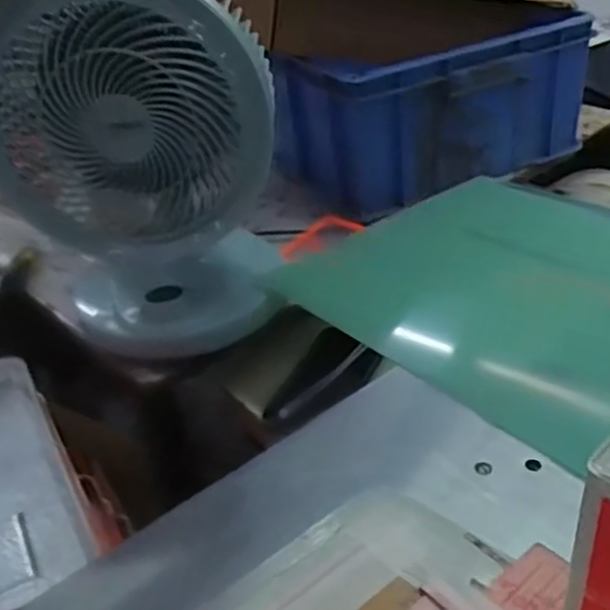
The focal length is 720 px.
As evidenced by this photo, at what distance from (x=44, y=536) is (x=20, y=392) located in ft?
0.508

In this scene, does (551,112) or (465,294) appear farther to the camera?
(551,112)

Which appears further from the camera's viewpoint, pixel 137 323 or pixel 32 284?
pixel 32 284

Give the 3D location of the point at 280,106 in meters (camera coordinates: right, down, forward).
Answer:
(-0.029, -0.238, 0.867)

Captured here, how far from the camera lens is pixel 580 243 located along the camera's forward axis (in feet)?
2.159

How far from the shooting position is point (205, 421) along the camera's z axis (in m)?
0.877

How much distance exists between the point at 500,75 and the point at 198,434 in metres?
0.539

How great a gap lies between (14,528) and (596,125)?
862mm

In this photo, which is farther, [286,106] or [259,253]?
[286,106]

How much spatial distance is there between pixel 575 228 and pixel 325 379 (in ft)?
0.889

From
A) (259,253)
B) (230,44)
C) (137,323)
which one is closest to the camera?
(230,44)

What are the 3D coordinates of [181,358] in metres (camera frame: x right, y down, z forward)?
(-0.107, 0.047, 0.627)

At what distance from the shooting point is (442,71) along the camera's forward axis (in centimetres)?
75.7

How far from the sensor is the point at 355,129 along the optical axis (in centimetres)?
76.8

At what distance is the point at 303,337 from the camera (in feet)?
2.395

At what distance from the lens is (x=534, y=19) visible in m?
0.820

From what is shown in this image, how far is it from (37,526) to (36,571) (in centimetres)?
4.2

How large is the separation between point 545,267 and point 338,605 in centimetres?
39.6

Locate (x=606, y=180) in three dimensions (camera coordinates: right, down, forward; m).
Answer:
(0.415, -0.171, 0.984)

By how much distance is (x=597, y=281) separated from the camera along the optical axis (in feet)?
2.128

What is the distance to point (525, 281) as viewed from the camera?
0.664 meters

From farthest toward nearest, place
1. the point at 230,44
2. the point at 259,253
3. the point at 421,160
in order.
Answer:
the point at 421,160 → the point at 259,253 → the point at 230,44

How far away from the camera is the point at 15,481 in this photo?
56.4 centimetres
